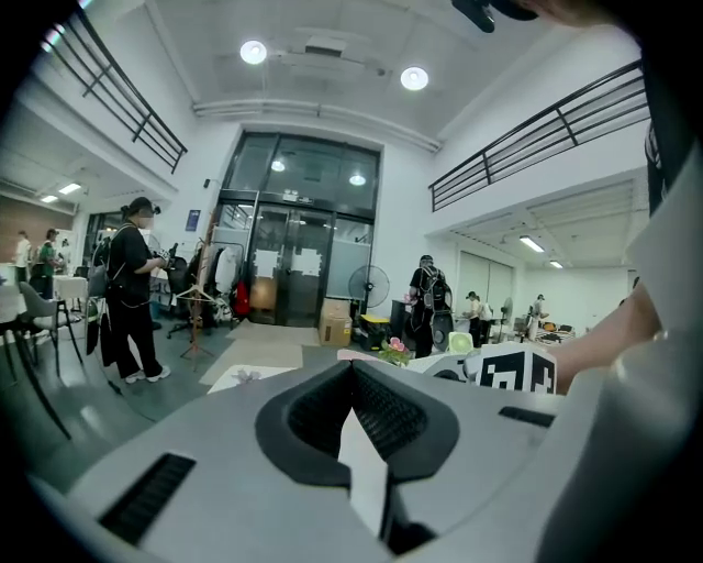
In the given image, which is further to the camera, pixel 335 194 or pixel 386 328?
pixel 335 194

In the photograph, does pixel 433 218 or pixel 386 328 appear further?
pixel 433 218

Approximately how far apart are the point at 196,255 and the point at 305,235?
229.5 centimetres

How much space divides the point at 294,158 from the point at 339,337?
4252 millimetres

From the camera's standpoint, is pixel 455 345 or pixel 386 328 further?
pixel 386 328

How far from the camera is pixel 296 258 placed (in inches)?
139.67

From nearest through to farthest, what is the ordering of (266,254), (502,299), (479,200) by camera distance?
(479,200) → (266,254) → (502,299)

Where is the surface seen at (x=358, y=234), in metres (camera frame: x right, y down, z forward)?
(0.179, -1.035, 3.877)

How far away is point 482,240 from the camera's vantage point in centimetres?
424.3

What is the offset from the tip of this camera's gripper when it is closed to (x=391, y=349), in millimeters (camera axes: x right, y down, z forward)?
(148, 219, 495)

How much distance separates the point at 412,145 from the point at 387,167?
1250 mm

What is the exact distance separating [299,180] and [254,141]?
1.853 metres

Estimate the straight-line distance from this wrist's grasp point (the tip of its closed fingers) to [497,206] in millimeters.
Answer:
3318

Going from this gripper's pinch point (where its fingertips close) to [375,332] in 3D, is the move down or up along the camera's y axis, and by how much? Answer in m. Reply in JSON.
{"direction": "down", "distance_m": 0.860}

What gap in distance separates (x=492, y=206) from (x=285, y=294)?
4.323 meters

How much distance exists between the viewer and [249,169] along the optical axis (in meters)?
3.306

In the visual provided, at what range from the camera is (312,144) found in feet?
11.854

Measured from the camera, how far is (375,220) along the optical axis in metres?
3.861

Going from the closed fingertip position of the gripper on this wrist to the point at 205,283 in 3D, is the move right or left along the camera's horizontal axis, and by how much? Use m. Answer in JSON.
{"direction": "left", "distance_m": 2.715}

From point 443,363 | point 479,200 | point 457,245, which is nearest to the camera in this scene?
point 443,363

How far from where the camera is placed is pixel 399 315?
10.241 ft

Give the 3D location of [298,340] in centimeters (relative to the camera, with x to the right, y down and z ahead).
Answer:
(-96.7, 113.6, 288.0)

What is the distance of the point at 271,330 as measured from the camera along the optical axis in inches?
123.03

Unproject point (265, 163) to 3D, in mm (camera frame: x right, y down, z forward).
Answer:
(-2111, -2837, 3370)

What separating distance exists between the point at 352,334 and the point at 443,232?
3.094 m

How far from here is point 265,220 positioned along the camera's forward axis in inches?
132.60

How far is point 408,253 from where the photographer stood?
387.4 cm
